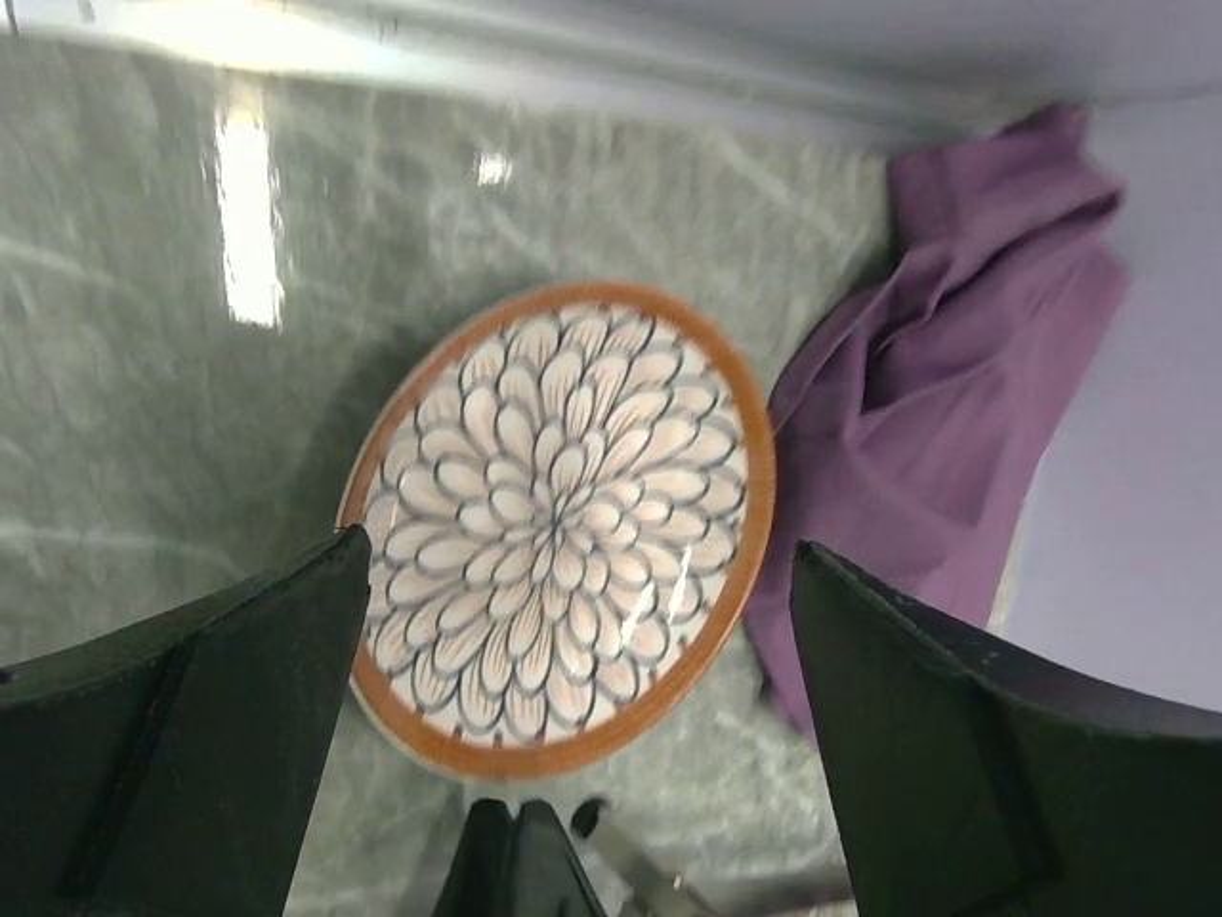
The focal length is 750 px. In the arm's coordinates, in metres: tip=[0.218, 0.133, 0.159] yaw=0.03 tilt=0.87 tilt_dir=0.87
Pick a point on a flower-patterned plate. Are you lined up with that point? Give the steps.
Flower-patterned plate: pixel (562, 486)
Spot straight below the gripper: (365, 438)
Offset right in the picture ~ 0.096 m
Offset up in the picture ~ -0.041 m
Picture right, in the arm's axes = (cos(yaw), sin(yaw)) = (cos(0.03), sin(0.03)) = (1.000, 0.030)
Picture up, in the arm's axes = (-sin(yaw), cos(yaw)) = (-0.030, 1.000)
Move = offset right * picture right + offset up * picture up = 0.096 * (1.000, 0.030) + (-0.041) * (-0.030, 1.000) = (0.097, -0.038) m
Target = tip + move = (0.218, 0.133) + (0.097, -0.038) = (0.315, 0.095) m
Distance to move = sqrt(0.097**2 + (-0.038)**2) = 0.104 m
Lined up (within 0.02 m)? 0.104 >= 0.02, so no
